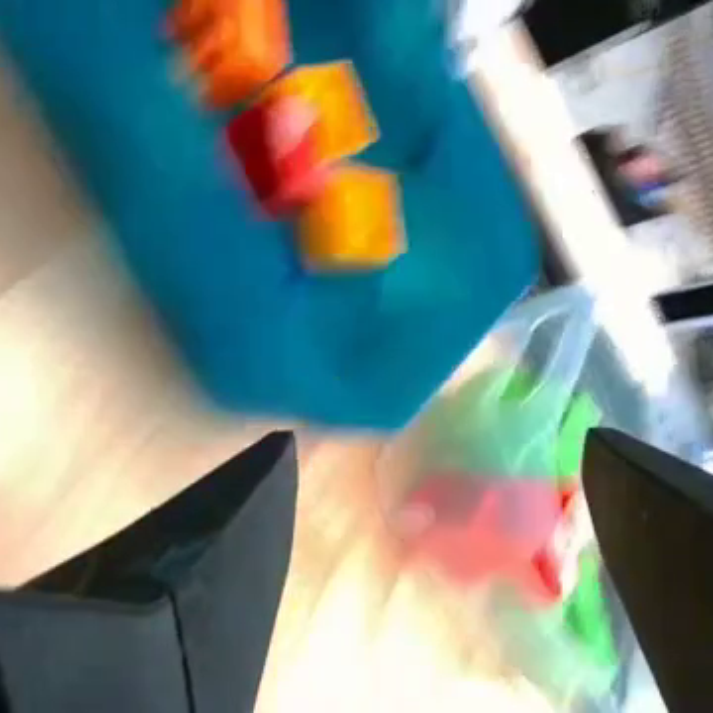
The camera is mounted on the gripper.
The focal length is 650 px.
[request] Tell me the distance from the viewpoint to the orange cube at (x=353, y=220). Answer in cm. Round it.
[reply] 22 cm.
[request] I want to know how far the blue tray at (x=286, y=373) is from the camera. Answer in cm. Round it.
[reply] 18 cm.
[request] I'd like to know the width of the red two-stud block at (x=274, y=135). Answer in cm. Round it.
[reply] 3 cm.
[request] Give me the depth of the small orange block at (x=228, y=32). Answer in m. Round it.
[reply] 0.20 m.
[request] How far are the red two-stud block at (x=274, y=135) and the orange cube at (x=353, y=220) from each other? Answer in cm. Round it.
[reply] 4 cm.
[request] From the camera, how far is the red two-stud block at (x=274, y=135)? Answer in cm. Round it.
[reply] 21 cm.
